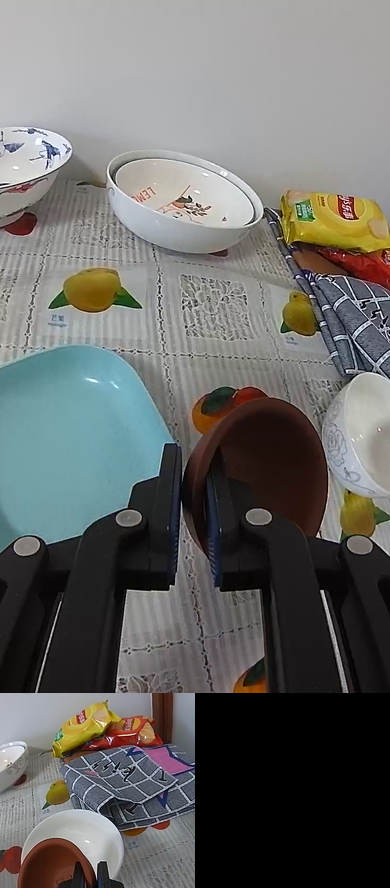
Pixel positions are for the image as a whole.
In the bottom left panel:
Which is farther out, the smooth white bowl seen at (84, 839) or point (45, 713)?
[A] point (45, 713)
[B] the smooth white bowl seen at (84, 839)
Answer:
A
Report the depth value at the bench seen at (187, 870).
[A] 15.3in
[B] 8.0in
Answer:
B
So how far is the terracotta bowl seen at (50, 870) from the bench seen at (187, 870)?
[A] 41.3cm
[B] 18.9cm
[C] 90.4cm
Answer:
B
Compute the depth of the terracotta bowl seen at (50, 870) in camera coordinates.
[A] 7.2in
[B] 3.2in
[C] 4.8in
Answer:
C
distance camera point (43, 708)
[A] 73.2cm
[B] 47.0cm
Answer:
B
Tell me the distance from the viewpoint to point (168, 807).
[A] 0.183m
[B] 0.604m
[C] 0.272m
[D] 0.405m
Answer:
C
